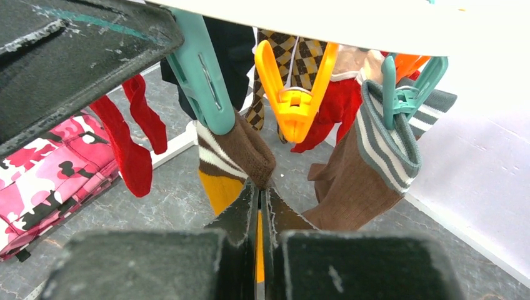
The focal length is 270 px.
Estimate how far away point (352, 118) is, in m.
0.34
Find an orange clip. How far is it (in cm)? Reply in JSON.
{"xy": [295, 102], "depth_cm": 13.4}
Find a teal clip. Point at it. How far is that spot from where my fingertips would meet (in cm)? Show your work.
Where the fingertips would meet: at (260, 181), depth ≈ 15.0 cm
Teal clip: at (192, 60), depth ≈ 11.0 cm
Forward = object depth - fingertip depth = 11.0 - 15.0 = -4.0 cm
Right of the fingertips ≈ -2.8 cm
Down from the fingertips ≈ -5.3 cm
Distance = √(forward² + right² + down²) = √((-4.0)² + (-2.8)² + (-5.3)²) = 7.2 cm
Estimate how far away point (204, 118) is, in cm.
13.3
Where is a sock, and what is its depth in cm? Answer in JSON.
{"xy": [236, 157], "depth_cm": 14.3}
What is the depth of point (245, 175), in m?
0.15
